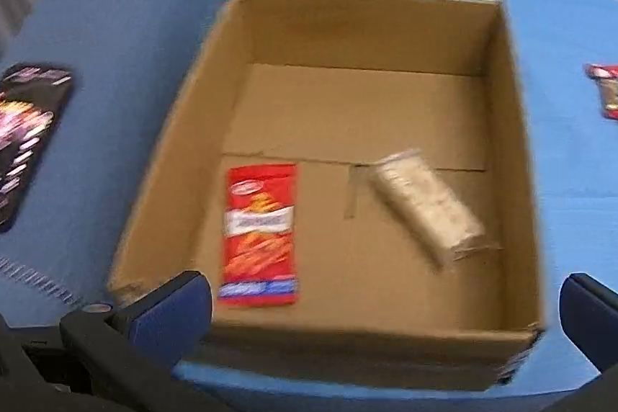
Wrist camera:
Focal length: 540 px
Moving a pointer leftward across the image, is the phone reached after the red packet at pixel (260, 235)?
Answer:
yes
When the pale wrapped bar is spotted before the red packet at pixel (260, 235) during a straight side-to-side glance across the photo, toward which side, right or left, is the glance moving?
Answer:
left
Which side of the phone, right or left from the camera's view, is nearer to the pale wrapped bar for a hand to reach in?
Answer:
right
